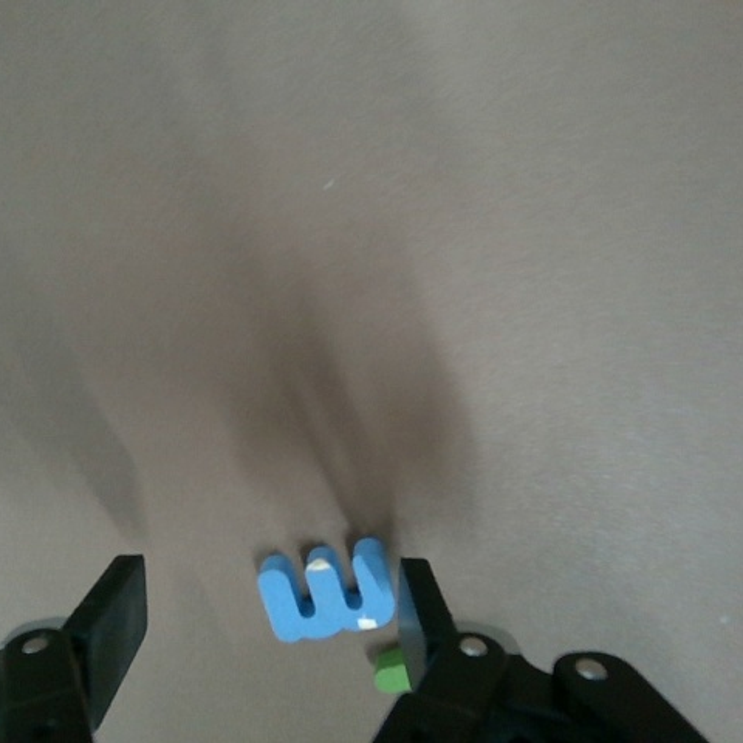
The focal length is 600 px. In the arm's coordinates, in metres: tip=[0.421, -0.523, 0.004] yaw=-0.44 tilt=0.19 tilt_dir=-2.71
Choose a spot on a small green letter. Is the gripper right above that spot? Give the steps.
Small green letter: pixel (390, 669)
Going straight down, the gripper lands at: (274, 593)
Gap right in the picture ≈ 0.033 m
Gap up in the picture ≈ -0.024 m
Picture right, in the arm's axes = (cos(yaw), sin(yaw)) = (cos(-0.44), sin(-0.44)) = (0.905, -0.426)
Picture up, in the arm's axes = (-sin(yaw), cos(yaw)) = (0.426, 0.905)
Move = gap right * picture right + gap up * picture up = 0.033 * (0.905, -0.426) + (-0.024) * (0.426, 0.905) = (0.020, -0.036) m
Goal = tip + move = (0.421, -0.523) + (0.020, -0.036) = (0.441, -0.559) m
Length of the move = sqrt(0.020^2 + (-0.036)^2) = 0.041 m
Lined up (within 0.02 m)? 0.041 >= 0.02, so no
